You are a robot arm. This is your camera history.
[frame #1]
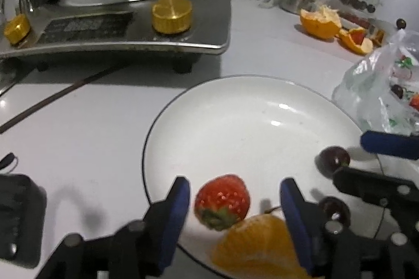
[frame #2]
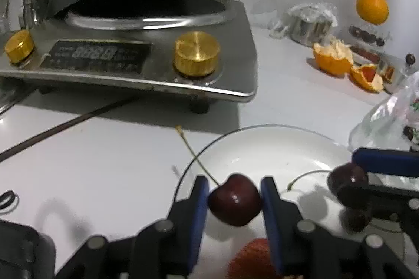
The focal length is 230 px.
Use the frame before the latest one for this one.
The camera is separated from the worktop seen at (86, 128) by 0.19 meters.
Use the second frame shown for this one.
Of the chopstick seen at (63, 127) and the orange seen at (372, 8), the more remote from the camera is the orange.
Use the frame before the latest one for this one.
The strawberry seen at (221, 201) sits 0.12 meters from the camera.
